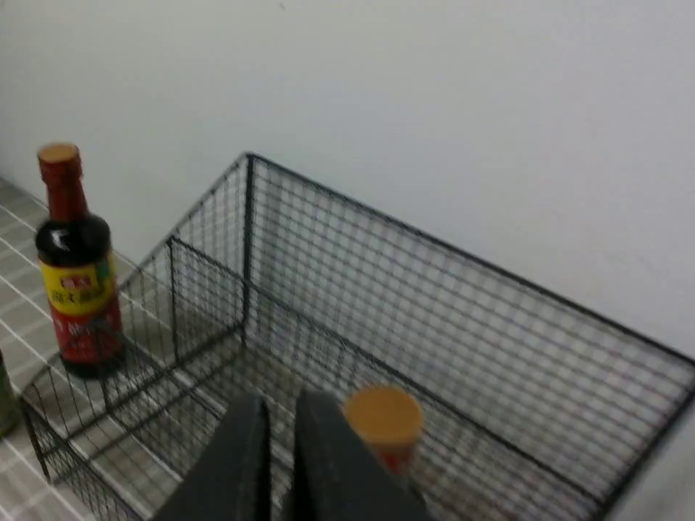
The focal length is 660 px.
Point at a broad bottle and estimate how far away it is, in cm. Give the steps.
Location: (74, 234)
Edge pixels: (41, 265), (110, 256)
Apparent size = sqrt((110 - 41)^2 + (265 - 256)^2) = 70 px
Actual size: about 5.5 cm
Depth = focal length * actual size / apparent size = 660 * 5.5 / 70 = 51.9 cm
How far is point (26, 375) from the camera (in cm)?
61.8
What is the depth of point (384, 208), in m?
0.48
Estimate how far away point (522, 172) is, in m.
0.39
